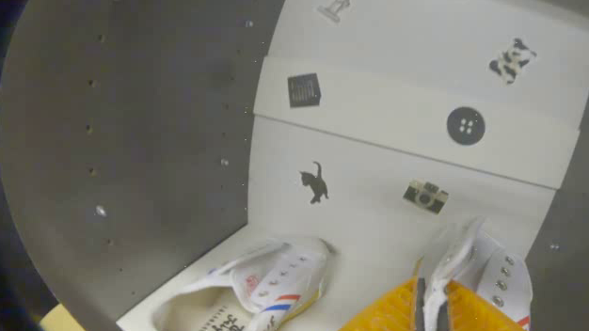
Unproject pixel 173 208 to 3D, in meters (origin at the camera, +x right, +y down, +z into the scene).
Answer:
(-0.122, 0.044, 0.272)

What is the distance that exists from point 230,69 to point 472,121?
25.2cm

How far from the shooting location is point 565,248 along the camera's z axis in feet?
0.58

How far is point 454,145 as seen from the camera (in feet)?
0.88

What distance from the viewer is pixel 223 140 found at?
0.32m

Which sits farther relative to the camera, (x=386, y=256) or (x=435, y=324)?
(x=386, y=256)

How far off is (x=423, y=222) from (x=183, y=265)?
0.887 feet

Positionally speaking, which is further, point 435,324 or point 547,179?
point 547,179

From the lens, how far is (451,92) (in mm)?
259

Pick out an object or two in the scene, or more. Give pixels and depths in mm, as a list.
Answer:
- small stickers (512, 61): 223 mm

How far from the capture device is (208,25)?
235 mm

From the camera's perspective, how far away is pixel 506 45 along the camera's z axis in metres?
0.22

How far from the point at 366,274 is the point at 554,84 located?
1.054ft

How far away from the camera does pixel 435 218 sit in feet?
0.96

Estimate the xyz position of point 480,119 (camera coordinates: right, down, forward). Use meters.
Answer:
(0.177, -0.053, 0.251)

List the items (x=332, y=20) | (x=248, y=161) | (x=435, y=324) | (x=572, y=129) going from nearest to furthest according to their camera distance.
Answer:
(x=435, y=324) → (x=572, y=129) → (x=332, y=20) → (x=248, y=161)

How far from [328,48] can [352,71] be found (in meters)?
0.04

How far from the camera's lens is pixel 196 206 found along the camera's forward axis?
0.30 meters
